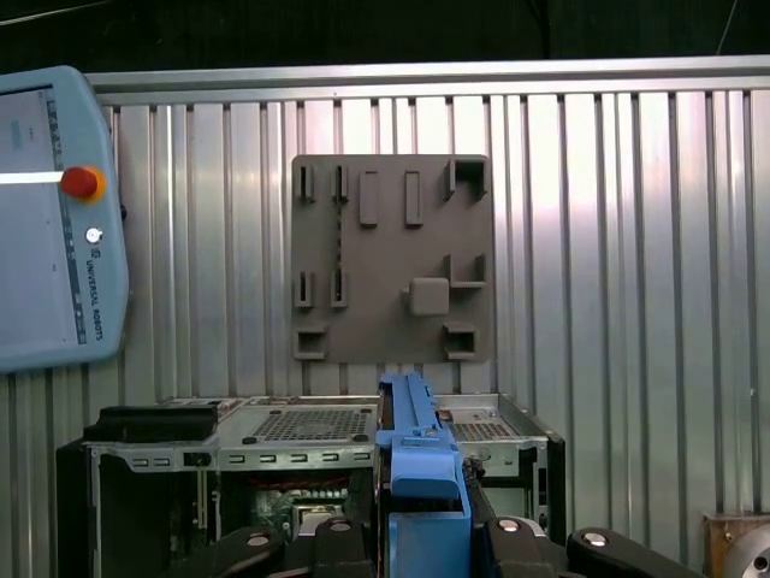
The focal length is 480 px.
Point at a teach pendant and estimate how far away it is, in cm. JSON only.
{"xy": [47, 217], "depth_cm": 47.0}
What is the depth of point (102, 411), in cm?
36.8
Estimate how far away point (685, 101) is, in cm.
50.4
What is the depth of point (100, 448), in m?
0.338
